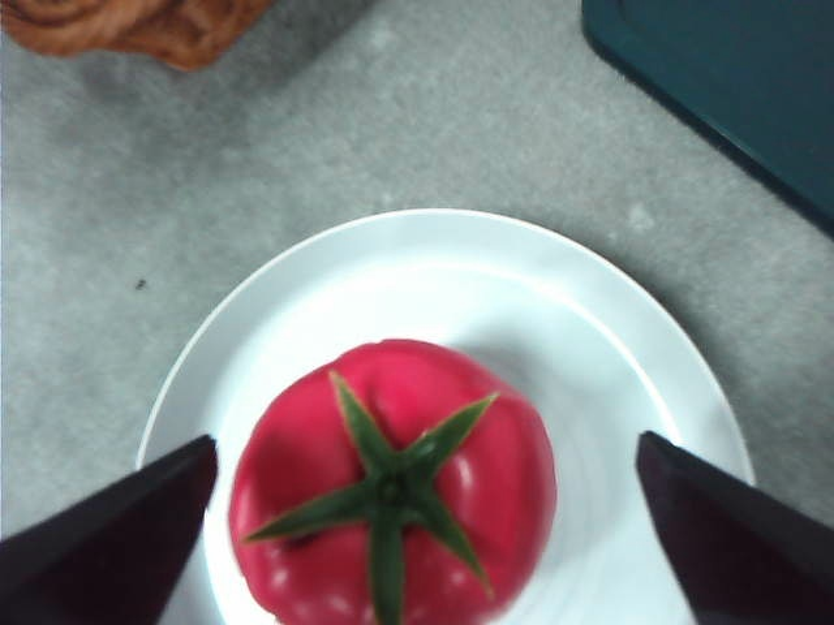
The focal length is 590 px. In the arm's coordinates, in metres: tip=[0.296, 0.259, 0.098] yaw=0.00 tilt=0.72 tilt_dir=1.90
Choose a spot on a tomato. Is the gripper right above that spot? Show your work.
Tomato: at (493, 481)
Spot straight below the gripper: (432, 451)
Error right in the image ≈ 0.012 m
Error up in the image ≈ -0.005 m
Image right, in the arm's axes = (cos(yaw), sin(yaw)) = (cos(0.00), sin(0.00)) = (1.000, 0.000)
Image up, in the arm's axes = (-sin(yaw), cos(yaw)) = (0.000, 1.000)
Move = error right × image right + error up × image up = 0.012 × (1.000, 0.000) + (-0.005) × (0.000, 1.000) = (0.012, -0.005) m
Target = tip + move = (0.296, 0.259) + (0.012, -0.005) = (0.308, 0.254) m
Distance to move = √(0.012² + (-0.005)²) = 0.013 m
Lined up (within 0.02 m)? 0.013 < 0.02, so yes
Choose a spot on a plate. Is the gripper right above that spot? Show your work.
Plate: at (493, 287)
Spot straight below the gripper: (432, 451)
Error right in the image ≈ 0.005 m
Error up in the image ≈ 0.058 m
Image right, in the arm's axes = (cos(yaw), sin(yaw)) = (cos(0.00), sin(0.00)) = (1.000, 0.000)
Image up, in the arm's axes = (-sin(yaw), cos(yaw)) = (0.000, 1.000)
Move = error right × image right + error up × image up = 0.005 × (1.000, 0.000) + 0.058 × (0.000, 1.000) = (0.005, 0.058) m
Target = tip + move = (0.296, 0.259) + (0.005, 0.058) = (0.301, 0.317) m
Distance to move = √(0.005² + 0.058²) = 0.058 m
Lined up (within 0.02 m)? 0.058 ≥ 0.02, so no
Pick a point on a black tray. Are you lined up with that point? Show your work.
Black tray: at (743, 68)
Spot straight below the gripper: (432, 451)
Error right in the image ≈ 0.089 m
Error up in the image ≈ 0.127 m
Image right, in the arm's axes = (cos(yaw), sin(yaw)) = (cos(0.00), sin(0.00)) = (1.000, 0.000)
Image up, in the arm's axes = (-sin(yaw), cos(yaw)) = (0.000, 1.000)
Move = error right × image right + error up × image up = 0.089 × (1.000, 0.000) + 0.127 × (0.000, 1.000) = (0.089, 0.127) m
Target = tip + move = (0.296, 0.259) + (0.089, 0.127) = (0.385, 0.386) m
Distance to move = √(0.089² + 0.127²) = 0.155 m
Lined up (within 0.02 m)? 0.155 ≥ 0.02, so no
